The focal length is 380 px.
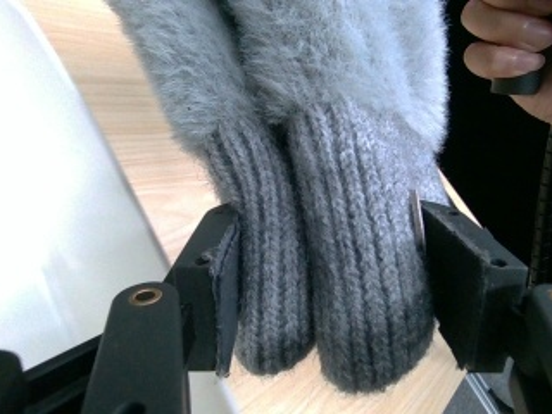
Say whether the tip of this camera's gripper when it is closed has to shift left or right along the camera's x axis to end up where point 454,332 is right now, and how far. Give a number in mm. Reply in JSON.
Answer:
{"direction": "right", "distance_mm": 22}

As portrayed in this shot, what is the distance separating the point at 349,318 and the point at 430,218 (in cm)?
3.0

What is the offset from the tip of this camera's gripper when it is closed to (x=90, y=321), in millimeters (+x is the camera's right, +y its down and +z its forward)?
(-119, 56, 100)

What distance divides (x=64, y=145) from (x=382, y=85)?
24.2 centimetres

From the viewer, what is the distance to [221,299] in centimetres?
7.6

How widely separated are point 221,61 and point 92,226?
7.30 inches

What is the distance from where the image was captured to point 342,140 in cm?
8.4

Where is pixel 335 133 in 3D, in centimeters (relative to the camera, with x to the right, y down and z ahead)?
(1.4, -1.7, 8.5)

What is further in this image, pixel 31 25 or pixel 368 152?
pixel 31 25

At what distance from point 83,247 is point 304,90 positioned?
0.645 ft

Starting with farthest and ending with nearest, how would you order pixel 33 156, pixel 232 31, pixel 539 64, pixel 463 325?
pixel 33 156
pixel 539 64
pixel 232 31
pixel 463 325

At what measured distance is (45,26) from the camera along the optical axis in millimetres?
311

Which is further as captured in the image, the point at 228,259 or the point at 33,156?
the point at 33,156

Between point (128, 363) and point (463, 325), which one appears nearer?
point (128, 363)

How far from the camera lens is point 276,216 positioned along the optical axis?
9.0cm

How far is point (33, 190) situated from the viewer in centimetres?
23.5

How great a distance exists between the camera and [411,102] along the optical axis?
0.095 metres

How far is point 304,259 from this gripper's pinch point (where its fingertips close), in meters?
0.026

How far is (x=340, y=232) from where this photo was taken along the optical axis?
8.2 cm

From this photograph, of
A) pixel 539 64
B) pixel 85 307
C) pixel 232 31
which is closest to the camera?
pixel 232 31

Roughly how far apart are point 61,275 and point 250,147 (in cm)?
17.7

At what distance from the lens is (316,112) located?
86 mm

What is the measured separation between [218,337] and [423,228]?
5.2cm

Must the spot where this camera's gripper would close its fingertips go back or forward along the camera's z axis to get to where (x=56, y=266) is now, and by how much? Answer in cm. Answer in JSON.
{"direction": "forward", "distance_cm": 10.6}

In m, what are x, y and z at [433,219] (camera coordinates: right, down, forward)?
(0.037, 0.003, 0.085)

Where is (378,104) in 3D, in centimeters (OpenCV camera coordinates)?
(2.5, -2.5, 8.9)

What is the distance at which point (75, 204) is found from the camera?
24.4 cm
